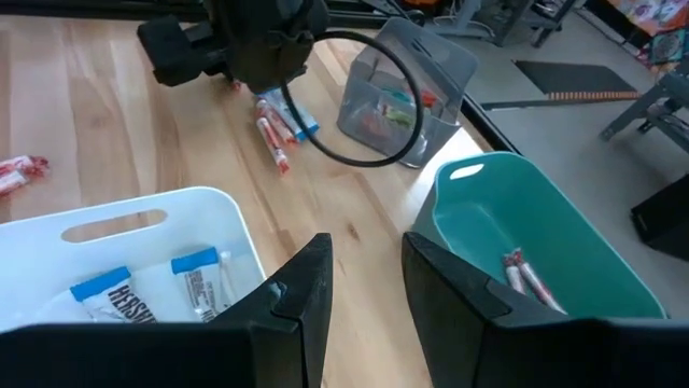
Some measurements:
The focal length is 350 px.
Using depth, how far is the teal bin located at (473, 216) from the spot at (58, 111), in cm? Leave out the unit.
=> 43.5
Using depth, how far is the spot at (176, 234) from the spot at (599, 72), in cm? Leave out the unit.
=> 410.2
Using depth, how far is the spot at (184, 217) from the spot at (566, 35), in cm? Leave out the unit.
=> 455.0
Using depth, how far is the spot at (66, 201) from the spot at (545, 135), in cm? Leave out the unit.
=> 257.1
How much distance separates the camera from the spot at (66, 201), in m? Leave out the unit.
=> 0.278
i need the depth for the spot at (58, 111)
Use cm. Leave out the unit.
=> 32.6
